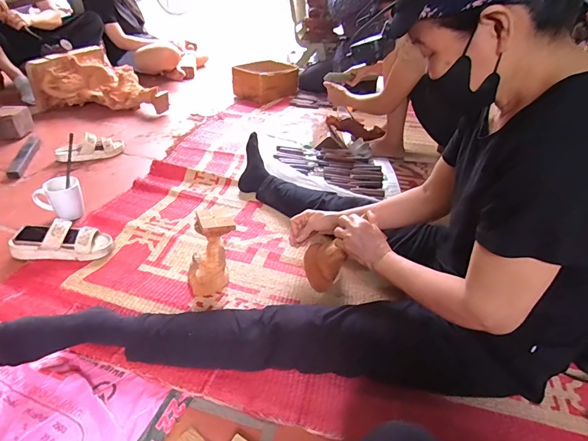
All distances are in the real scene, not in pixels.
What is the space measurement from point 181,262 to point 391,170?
827 mm

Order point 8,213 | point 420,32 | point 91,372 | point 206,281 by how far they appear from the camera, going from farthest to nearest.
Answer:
point 8,213 → point 206,281 → point 91,372 → point 420,32

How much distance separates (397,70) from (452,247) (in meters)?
0.76

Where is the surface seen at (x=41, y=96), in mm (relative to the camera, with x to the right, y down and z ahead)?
(-1134, -557, 1687)

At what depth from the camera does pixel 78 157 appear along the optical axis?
4.380 ft

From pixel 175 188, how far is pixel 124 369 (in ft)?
2.16

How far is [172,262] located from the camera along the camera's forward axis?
3.033ft

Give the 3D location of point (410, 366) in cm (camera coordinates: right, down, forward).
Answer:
(20.7, 25.9, 65.3)

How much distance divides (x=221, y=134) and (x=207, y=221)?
0.90 meters

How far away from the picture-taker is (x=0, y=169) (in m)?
1.26

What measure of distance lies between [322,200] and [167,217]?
45.1cm

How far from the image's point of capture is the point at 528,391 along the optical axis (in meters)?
0.59

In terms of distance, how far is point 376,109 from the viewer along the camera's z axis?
1.37m

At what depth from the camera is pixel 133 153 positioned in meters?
1.41

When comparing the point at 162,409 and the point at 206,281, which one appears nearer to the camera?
the point at 162,409

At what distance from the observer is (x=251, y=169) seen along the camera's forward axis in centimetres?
122.4

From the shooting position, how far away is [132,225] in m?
1.03

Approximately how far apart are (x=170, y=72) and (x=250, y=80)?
0.66 metres

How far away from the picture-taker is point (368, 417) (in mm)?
612

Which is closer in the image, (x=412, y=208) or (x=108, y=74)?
(x=412, y=208)

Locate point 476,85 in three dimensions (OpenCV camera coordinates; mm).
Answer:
(249, -183, 500)

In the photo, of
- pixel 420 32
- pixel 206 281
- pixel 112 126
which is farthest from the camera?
pixel 112 126

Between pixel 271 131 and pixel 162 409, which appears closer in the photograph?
pixel 162 409
